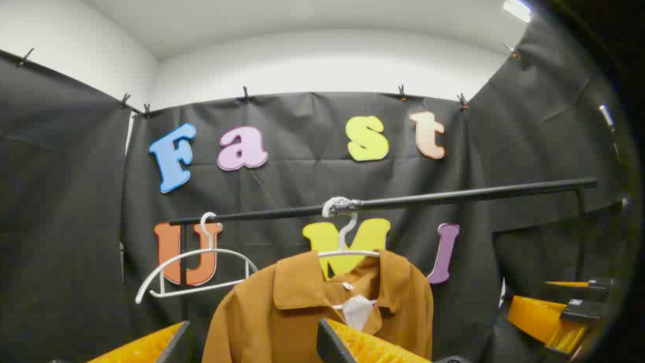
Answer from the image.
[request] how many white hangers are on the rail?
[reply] There are two white hangers on the rail.
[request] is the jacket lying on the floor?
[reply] No, it's hanging from the rail.
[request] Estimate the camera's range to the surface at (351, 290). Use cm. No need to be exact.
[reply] 33 centimetres
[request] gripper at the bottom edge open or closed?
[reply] Open, fingers apart
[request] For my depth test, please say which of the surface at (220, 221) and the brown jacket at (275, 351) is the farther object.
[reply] the surface at (220, 221)
